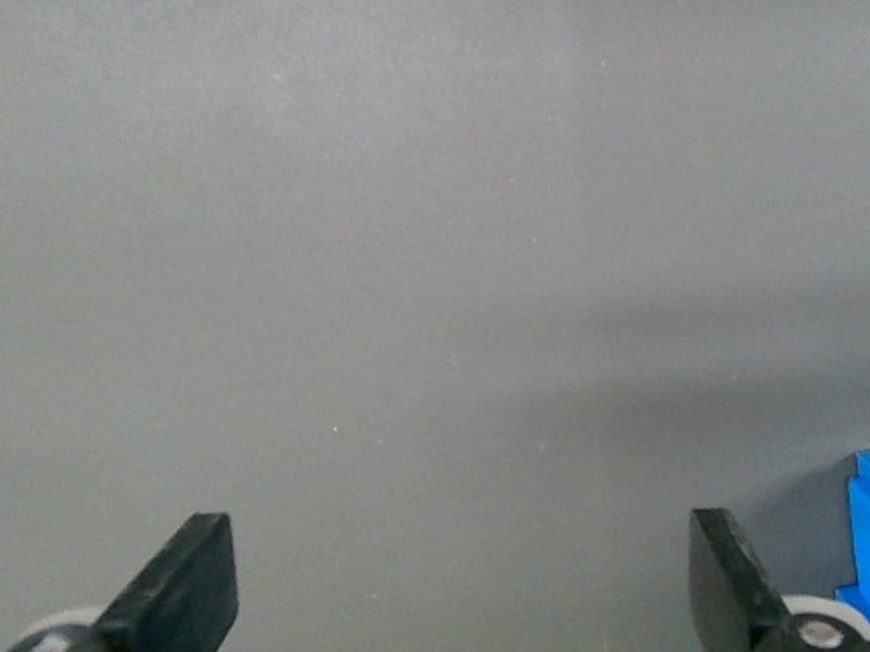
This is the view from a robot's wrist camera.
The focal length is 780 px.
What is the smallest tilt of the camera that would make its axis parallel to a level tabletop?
About 76°
